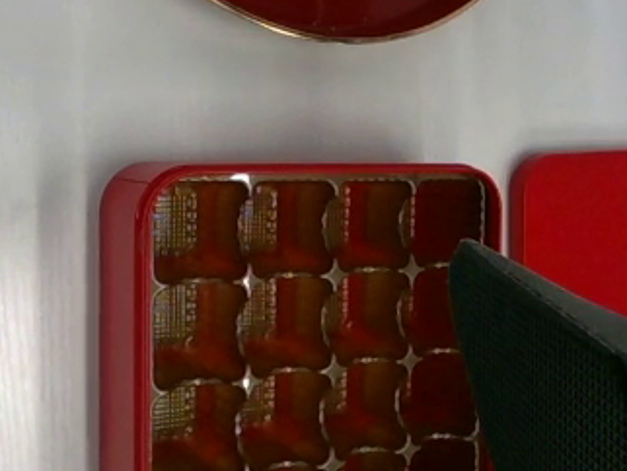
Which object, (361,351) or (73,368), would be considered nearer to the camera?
(73,368)

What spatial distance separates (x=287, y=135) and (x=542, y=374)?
277mm

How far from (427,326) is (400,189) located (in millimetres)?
68

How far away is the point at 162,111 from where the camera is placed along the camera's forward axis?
1.123ft

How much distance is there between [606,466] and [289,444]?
26.9 centimetres

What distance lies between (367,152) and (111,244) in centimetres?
15.0

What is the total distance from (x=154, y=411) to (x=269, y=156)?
0.131 meters

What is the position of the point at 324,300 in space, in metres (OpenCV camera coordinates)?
(0.004, 0.029, 0.357)

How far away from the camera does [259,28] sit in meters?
0.363

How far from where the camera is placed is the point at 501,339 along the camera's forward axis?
0.421ft

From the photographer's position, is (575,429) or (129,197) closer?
(575,429)

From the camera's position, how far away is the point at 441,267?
1.245 feet

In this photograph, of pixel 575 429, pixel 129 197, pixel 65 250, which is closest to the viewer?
pixel 575 429

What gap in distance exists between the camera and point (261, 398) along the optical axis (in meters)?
0.350

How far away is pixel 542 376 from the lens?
11.4 cm

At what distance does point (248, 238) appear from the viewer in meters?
0.344

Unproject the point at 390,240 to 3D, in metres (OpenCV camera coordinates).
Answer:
(0.035, 0.002, 0.368)

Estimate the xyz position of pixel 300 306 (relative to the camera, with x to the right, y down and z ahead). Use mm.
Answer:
(-7, 32, 353)

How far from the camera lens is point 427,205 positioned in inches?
14.60

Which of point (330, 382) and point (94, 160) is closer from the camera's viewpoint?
point (94, 160)

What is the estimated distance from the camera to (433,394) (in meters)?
0.388

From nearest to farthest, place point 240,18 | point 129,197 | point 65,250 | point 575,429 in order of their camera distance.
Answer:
point 575,429 < point 129,197 < point 65,250 < point 240,18

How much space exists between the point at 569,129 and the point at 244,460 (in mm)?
284
